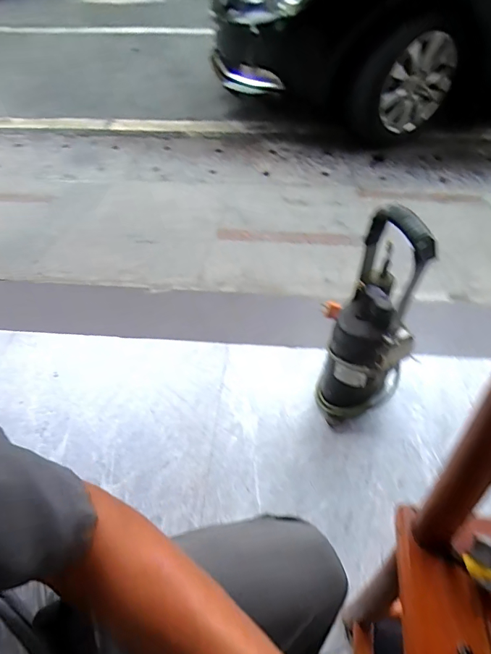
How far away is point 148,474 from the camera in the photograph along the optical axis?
0.855 meters

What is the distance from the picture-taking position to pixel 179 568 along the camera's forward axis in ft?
1.035

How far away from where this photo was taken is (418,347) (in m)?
1.180

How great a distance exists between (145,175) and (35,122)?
73.9 centimetres

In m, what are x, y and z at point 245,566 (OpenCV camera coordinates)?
(0.000, 0.277, 0.471)

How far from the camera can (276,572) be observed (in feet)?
1.531

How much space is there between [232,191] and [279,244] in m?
0.439

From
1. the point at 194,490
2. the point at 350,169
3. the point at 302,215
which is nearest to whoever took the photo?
the point at 194,490

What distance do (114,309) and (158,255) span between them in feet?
1.030

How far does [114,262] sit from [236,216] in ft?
1.780

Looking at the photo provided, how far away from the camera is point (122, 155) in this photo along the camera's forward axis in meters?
2.065

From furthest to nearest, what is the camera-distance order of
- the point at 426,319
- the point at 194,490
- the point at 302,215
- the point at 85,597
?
1. the point at 302,215
2. the point at 426,319
3. the point at 194,490
4. the point at 85,597

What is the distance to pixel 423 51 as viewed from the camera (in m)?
1.767

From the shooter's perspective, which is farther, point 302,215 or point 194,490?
point 302,215

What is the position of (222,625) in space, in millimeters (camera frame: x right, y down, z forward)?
(-16, 212, 289)

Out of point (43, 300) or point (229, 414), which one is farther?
point (43, 300)

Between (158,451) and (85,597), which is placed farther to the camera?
(158,451)

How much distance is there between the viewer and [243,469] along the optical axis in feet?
2.795

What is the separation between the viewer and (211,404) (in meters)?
0.944

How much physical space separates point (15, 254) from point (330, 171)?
1.429m

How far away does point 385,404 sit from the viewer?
0.917 meters

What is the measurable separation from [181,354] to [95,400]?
236 millimetres

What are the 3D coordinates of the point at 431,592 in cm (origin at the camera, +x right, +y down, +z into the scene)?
(16.1, 23.1, 35.3)
